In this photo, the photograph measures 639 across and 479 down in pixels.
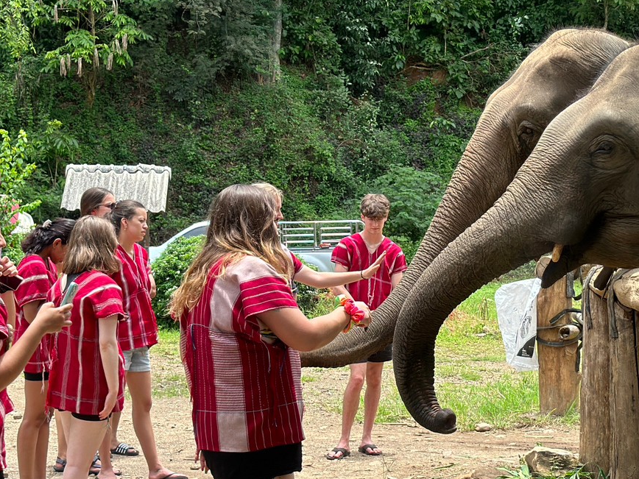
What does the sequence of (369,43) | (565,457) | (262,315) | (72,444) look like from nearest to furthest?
(262,315) → (72,444) → (565,457) → (369,43)

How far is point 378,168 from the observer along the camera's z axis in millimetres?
27684

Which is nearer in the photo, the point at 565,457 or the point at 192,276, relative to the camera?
the point at 192,276

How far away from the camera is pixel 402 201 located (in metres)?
25.2

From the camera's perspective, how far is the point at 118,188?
2274 cm

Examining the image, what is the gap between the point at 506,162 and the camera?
5.34 m

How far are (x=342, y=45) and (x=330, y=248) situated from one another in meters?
9.95

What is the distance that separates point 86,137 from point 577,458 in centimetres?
2160

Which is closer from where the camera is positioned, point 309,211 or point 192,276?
point 192,276

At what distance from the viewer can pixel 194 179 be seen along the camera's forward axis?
26.2m

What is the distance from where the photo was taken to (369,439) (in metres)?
7.88

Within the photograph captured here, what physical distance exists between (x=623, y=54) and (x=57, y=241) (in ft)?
11.3

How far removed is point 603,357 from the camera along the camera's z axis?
611 centimetres

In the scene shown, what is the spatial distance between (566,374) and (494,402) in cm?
98

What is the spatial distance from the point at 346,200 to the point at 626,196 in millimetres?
22975

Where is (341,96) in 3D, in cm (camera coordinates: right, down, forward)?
(58, -386, 2843)

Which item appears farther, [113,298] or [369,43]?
[369,43]

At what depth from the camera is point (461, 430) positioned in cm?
883

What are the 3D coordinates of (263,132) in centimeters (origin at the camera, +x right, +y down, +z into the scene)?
(-144, -275, 2718)

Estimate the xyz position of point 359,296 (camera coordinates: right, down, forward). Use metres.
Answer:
(0.30, 0.43, 7.79)

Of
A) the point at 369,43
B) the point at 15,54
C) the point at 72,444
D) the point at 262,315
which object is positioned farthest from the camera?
the point at 369,43

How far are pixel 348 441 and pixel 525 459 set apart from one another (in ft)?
4.69

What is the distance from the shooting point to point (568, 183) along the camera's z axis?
415 cm
